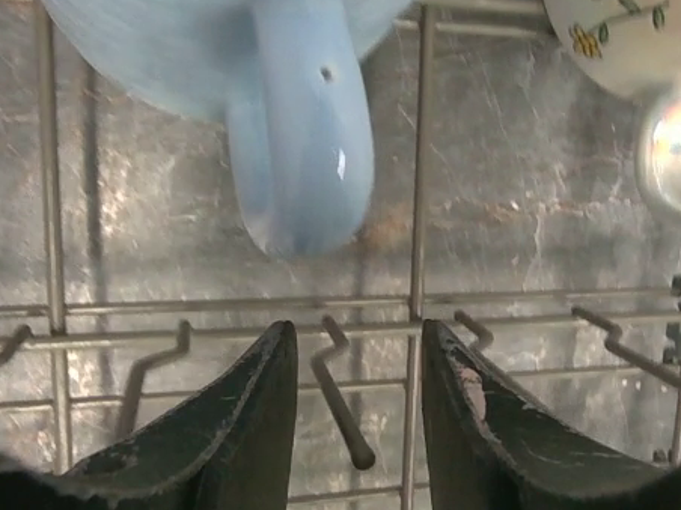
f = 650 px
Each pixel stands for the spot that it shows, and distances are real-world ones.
the spot at [635, 431] distance from the spot at [454, 483] - 21.9 cm
the spot at [155, 471] distance from the spot at [45, 24] - 18.2 cm
the spot at [627, 57] distance from the spot at [190, 32] - 12.5 cm
more remote of the spot at [627, 57] and the spot at [635, 431] - The spot at [635, 431]
the spot at [190, 32] distance from viewpoint - 11.3 cm
